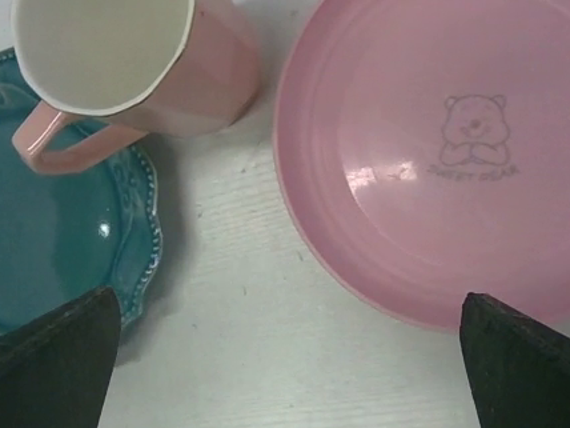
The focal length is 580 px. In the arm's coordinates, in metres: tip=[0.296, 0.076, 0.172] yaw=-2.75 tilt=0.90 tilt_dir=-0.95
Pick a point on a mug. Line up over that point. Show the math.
Mug: at (133, 32)
Going straight down, the gripper lands at: (373, 264)
Offset right in the picture: about -0.097 m
Offset up in the picture: about 0.104 m
Picture right, in the arm's axes = (cos(yaw), sin(yaw)) = (cos(-2.75), sin(-2.75)) = (-0.924, -0.382)
Picture up, in the arm's axes = (-sin(yaw), cos(yaw)) = (0.382, -0.924)
Move = offset right * picture right + offset up * picture up = -0.097 * (-0.924, -0.382) + 0.104 * (0.382, -0.924) = (0.129, -0.059) m
Target = tip + move = (0.296, 0.076) + (0.129, -0.059) = (0.425, 0.017) m
Distance to move = sqrt(0.129^2 + (-0.059)^2) = 0.142 m
Lined up already (within 0.02 m)? 0.142 >= 0.02, so no
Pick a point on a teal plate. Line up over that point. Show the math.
Teal plate: at (4, 239)
Going straight down, the gripper lands at: (373, 264)
Offset right in the picture: about -0.233 m
Offset up in the picture: about 0.011 m
Picture right, in the arm's axes = (cos(yaw), sin(yaw)) = (cos(-2.75), sin(-2.75)) = (-0.924, -0.382)
Picture up, in the arm's axes = (-sin(yaw), cos(yaw)) = (0.382, -0.924)
Move = offset right * picture right + offset up * picture up = -0.233 * (-0.924, -0.382) + 0.011 * (0.382, -0.924) = (0.219, 0.079) m
Target = tip + move = (0.296, 0.076) + (0.219, 0.079) = (0.515, 0.155) m
Distance to move = sqrt(0.219^2 + 0.079^2) = 0.233 m
Lined up already (within 0.02 m)? 0.233 >= 0.02, so no
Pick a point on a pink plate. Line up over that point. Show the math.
Pink plate: at (494, 124)
Going straight down, the gripper lands at: (373, 264)
Offset right in the picture: about 0.059 m
Offset up in the picture: about 0.071 m
Picture right, in the arm's axes = (cos(yaw), sin(yaw)) = (cos(-2.75), sin(-2.75)) = (-0.924, -0.382)
Picture up, in the arm's axes = (-sin(yaw), cos(yaw)) = (0.382, -0.924)
Move = offset right * picture right + offset up * picture up = 0.059 * (-0.924, -0.382) + 0.071 * (0.382, -0.924) = (-0.027, -0.088) m
Target = tip + move = (0.296, 0.076) + (-0.027, -0.088) = (0.269, -0.012) m
Distance to move = sqrt((-0.027)^2 + (-0.088)^2) = 0.092 m
Lined up already (within 0.02 m)? 0.092 >= 0.02, so no
